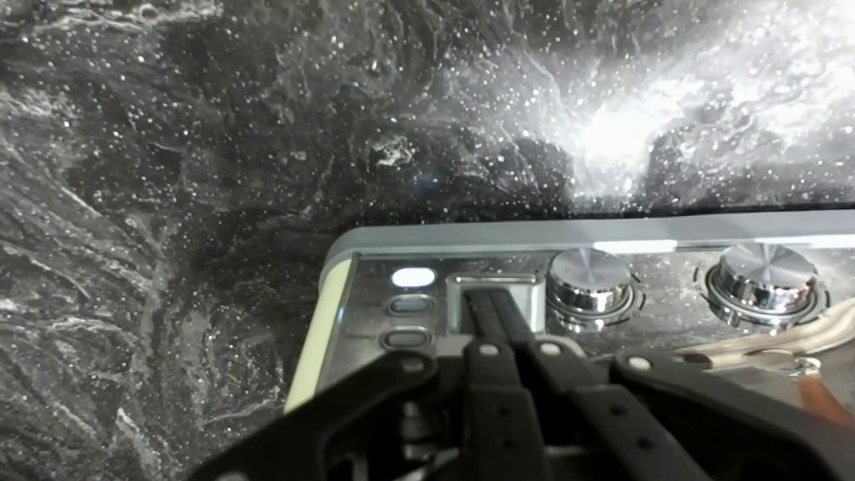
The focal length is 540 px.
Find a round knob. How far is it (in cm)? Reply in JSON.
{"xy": [589, 281], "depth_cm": 19.0}
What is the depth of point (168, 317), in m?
0.302
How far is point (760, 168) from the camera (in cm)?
21.6
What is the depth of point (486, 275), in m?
0.207
